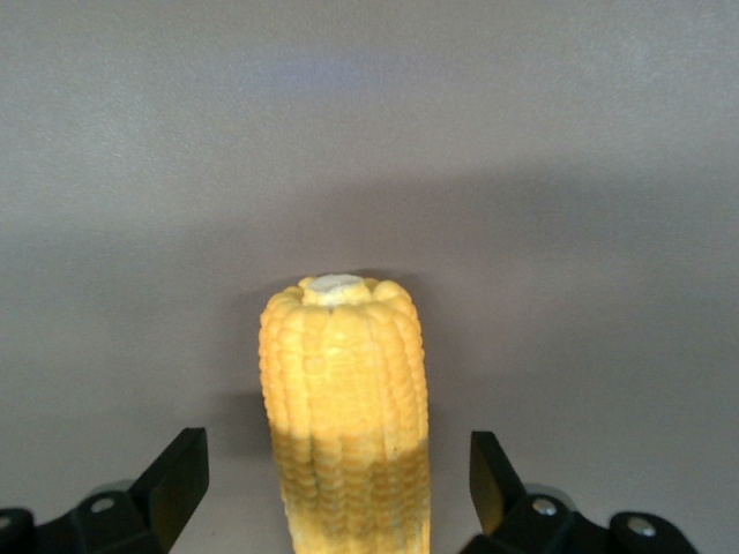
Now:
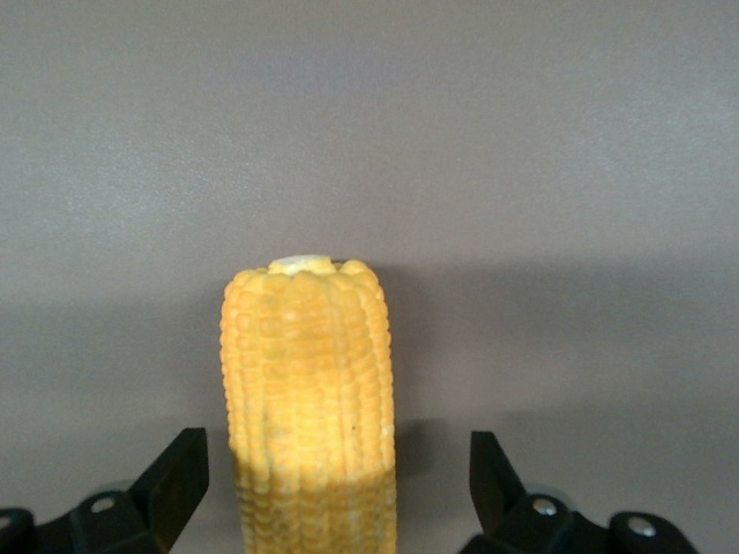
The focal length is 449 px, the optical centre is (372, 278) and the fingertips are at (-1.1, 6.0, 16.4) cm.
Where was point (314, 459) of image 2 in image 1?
[358, 478]
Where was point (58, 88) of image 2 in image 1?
[61, 93]
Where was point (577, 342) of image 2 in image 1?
[591, 342]
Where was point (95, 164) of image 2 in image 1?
[108, 175]
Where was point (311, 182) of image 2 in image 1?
[333, 190]
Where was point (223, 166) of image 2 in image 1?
[243, 175]
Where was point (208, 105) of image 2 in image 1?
[224, 111]
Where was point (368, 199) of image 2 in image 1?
[394, 206]
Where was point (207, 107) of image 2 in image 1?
[223, 113]
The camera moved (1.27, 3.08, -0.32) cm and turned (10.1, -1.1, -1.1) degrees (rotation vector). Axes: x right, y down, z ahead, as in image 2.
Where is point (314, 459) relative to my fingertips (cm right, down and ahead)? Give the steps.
In image 1: (358, 478)
Lens distortion: small
Without the rotation = (358, 478) rotated by (-10.1, 1.1, 1.1) degrees = (361, 582)
Parallax in y = 582 - 459 = 123 px
Pixels from centre = 582 - 278 = 304 px
Depth = (focal length * move down - pixels from centre * move ahead) / parallax = (449 * 3.08 - 304 * (-0.32)) / 123 = (1382.92 - (-97.28)) / 123 = 1480.2 / 123 = 12.0 cm
Right of the camera = (x - centre x) * depth / focal length = (314 - 372) * 12.0 / 449 = -1.6 cm
Down from the camera = (y - centre y) * depth / focal length = (459 - 278) * 12.0 / 449 = 4.8 cm
Offset = (right, down, depth) - fingertips = (-1.6, 4.8, 12.0) - (-1.1, 6.0, 16.4) = (-0.5, -1.2, -4.4) cm
If I closed now, would that point be between the fingertips? maybe
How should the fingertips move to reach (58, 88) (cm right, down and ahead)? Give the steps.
In image 1: (61, 93)
Lens distortion: small
Without the rotation = (61, 93) rotated by (-10.1, 1.1, 1.1) degrees = (93, 176)
Parallax in y = 176 - 88 = 88 px
Pixels from centre = 176 - 278 = -102 px
Depth = (focal length * move down - pixels from centre * move ahead) / parallax = (449 * 3.08 - (-102) * (-0.32)) / 88 = (1382.92 - 32.64) / 88 = 1350.28 / 88 = 15.3 cm
Right of the camera: about -10.9 cm
Down from the camera: about -6.6 cm
Offset = (right, down, depth) - fingertips = (-10.9, -6.6, 15.3) - (-1.1, 6.0, 16.4) = (-9.8, -12.6, -1.1) cm
If I closed now, would that point be between the fingertips? no
